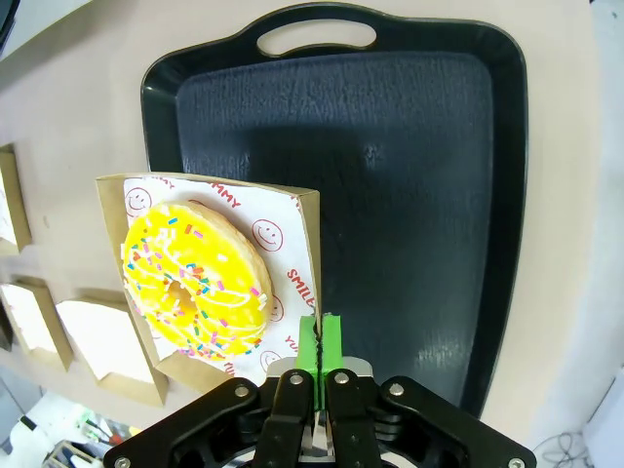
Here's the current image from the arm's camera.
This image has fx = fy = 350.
Question: What's the depth of the black tray at (409, 175) in this frame? (Unit: centimeters) A rough figure will do.
Answer: 25

Question: If I drew a straight line from the yellow-glazed donut at (196, 279) to the black tray at (409, 175), how long would it be? (Unit: centimeters) A rough figure will do.
Answer: 17

Question: What is the Euclidean distance between the spot at pixel (304, 68) and the spot at pixel (592, 54)? (Unit: centimeters) A rough figure will do.
Answer: 23

Question: I want to know how far the spot at pixel (135, 58) is from the camera. (Unit: centimeters) A rough figure will do.
Answer: 27

Question: Is the yellow-glazed donut at (196, 279) less than 20 cm away from where the picture was taken? Reply YES or NO.
Answer: YES

Question: In this picture, how far from the camera is the spot at pixel (57, 26)? (Unit: centimeters) A rough figure will do.
Answer: 27

Question: Based on this photo, what's the distance between the spot at pixel (464, 394) and the spot at pixel (525, 43)? (Unit: centimeters) A rough figure will do.
Answer: 31

